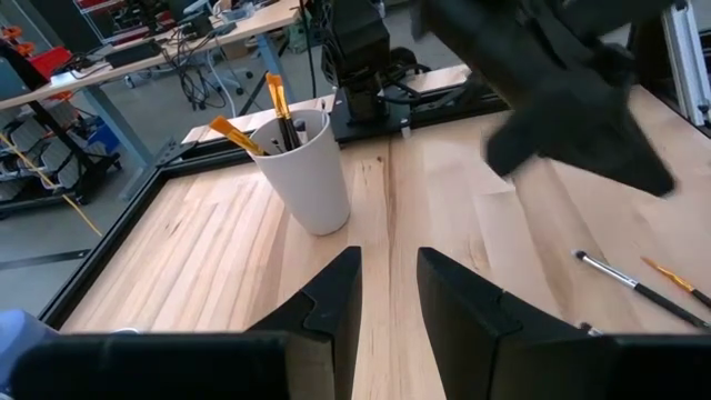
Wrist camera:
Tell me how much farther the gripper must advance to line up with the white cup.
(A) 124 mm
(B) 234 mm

(B)

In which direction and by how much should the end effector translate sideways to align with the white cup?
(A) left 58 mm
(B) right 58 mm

(A)

